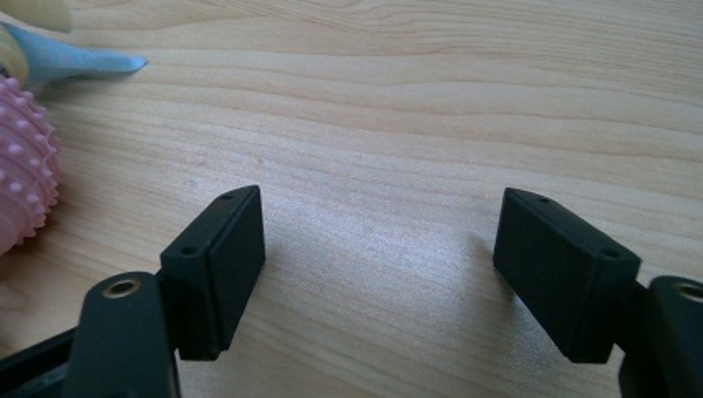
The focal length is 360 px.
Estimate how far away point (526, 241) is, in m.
0.08
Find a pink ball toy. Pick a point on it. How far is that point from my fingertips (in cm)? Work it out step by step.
Where the fingertips would meet: pixel (379, 219), depth ~ 11.2 cm
Pink ball toy: pixel (30, 168), depth ~ 8.9 cm
Ahead = object depth - fingertip depth = 8.9 - 11.2 = -2.3 cm
Right of the fingertips ~ -8.9 cm
Down from the fingertips ~ -1.4 cm
Total distance = sqrt(ahead**2 + right**2 + down**2) = sqrt((-2.3)**2 + (-8.9)**2 + (-1.4)**2) = 9.3 cm
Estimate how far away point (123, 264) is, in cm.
10.4
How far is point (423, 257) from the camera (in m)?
0.10
